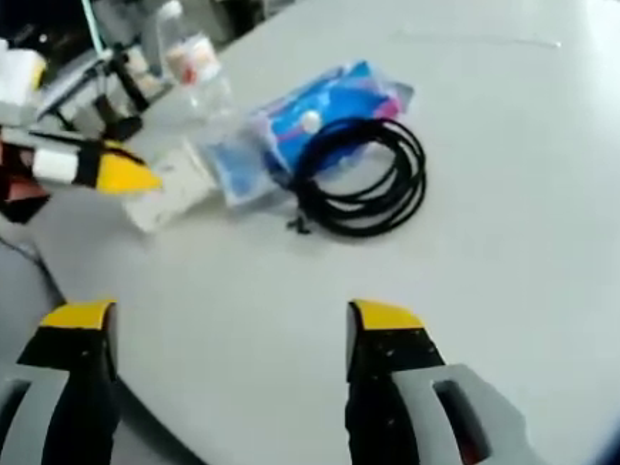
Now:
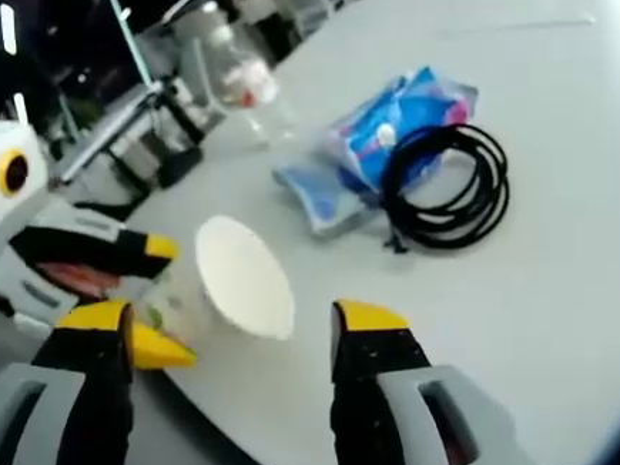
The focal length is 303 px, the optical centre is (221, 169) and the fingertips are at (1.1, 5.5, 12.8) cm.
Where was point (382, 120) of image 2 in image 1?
[308, 107]
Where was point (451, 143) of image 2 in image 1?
[374, 136]
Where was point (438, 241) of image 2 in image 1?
[344, 228]
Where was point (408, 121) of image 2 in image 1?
[336, 111]
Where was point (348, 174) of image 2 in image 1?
[269, 155]
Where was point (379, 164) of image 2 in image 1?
[298, 149]
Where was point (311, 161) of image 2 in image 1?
[238, 139]
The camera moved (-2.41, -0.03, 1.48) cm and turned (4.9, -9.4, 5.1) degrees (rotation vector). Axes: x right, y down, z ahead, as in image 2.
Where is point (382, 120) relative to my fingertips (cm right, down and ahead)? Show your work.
Match in image 1: (308, 107)
Lens distortion: too large to triangulate
Depth ≈ 23.7 cm
Right of the camera ≈ 14.2 cm
Down from the camera ≈ -4.3 cm
Offset = (right, down, depth) − fingertips = (14.2, -4.3, 23.7) − (1.1, 5.5, 12.8) = (13.1, -9.8, 10.9) cm
If I closed now, would that point be between the fingertips? no
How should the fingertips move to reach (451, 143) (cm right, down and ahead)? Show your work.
Match in image 1: (374, 136)
Lens distortion: too large to triangulate
Depth ≈ 19.3 cm
Right of the camera ≈ 18.6 cm
Down from the camera ≈ -2.1 cm
Offset = (right, down, depth) − fingertips = (18.6, -2.1, 19.3) − (1.1, 5.5, 12.8) = (17.5, -7.6, 6.5) cm
If I closed now, would that point be between the fingertips? no
